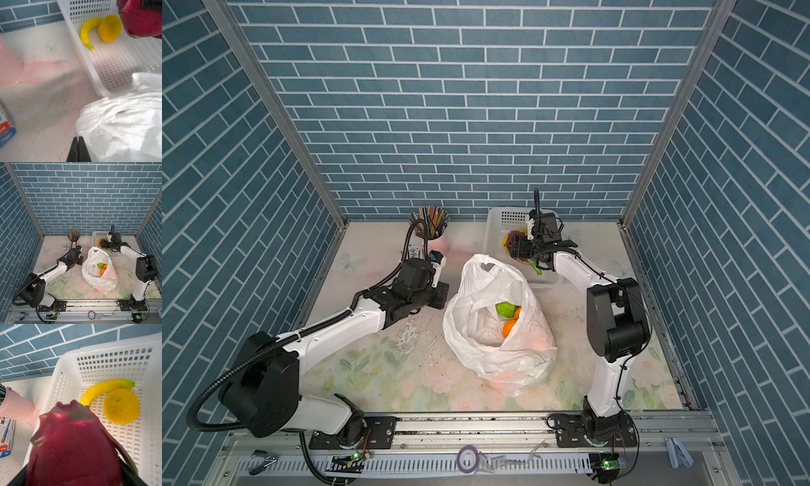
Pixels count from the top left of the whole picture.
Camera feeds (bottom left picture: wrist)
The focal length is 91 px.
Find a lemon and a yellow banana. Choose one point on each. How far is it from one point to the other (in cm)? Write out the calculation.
Lemon: pixel (122, 406), depth ≈ 18.4 cm
Yellow banana: pixel (104, 388), depth ≈ 25.0 cm
Offset across the image ≈ 5.0 cm
Depth offset = 25.0 - 18.4 = 6.6 cm
Straight-line distance = √(offset across the image² + depth offset²) = √(5.0² + 6.6²) = 8.3 cm
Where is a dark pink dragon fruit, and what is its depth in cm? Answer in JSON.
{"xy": [72, 447], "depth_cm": 6.6}
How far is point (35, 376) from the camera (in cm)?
45.5
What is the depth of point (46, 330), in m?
0.269
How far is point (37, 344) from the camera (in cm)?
31.3
